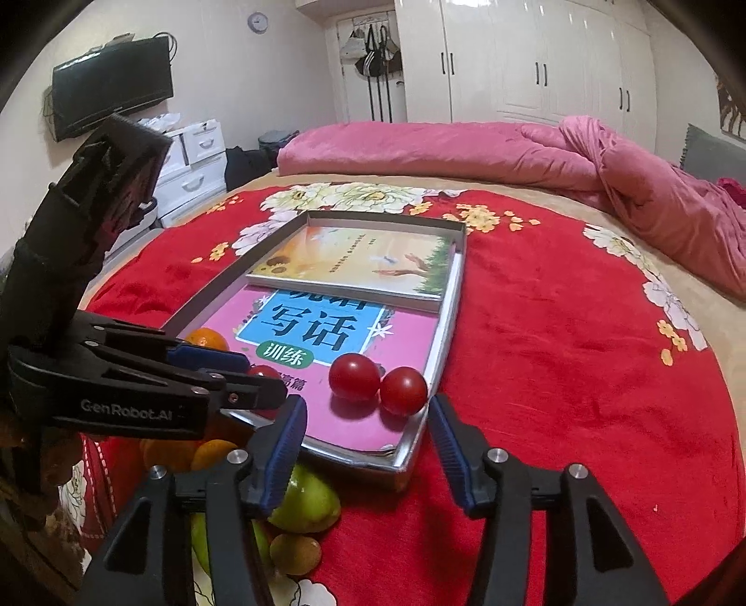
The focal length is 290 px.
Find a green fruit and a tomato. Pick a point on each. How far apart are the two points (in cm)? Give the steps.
Green fruit: pixel (309, 508), depth ≈ 11.4 cm
Tomato: pixel (353, 373), depth ≈ 16.6 cm
Offset in the image plane ≈ 6.2 cm
Depth offset = 16.6 − 11.4 = 5.2 cm
Total distance = √(offset in the image plane² + depth offset²) = √(6.2² + 5.2²) = 8.1 cm
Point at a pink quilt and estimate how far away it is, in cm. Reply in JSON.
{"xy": [558, 165], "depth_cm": 49.5}
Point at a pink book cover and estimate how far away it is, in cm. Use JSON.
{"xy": [296, 333], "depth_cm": 23.1}
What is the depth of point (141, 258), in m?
0.394
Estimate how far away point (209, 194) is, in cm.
127.6
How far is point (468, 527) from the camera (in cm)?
11.2
